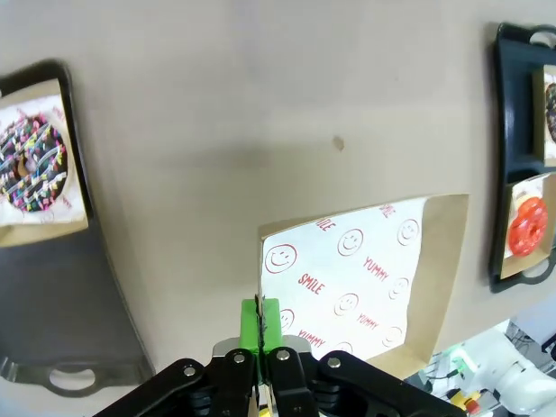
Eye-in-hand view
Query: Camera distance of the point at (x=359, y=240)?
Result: 171 millimeters.
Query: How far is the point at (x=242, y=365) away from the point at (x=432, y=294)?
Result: 152 millimeters.
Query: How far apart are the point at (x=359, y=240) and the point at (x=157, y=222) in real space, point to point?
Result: 229 millimeters.
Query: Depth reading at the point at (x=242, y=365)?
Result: 93 millimeters.
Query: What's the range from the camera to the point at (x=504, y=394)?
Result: 525 millimeters.
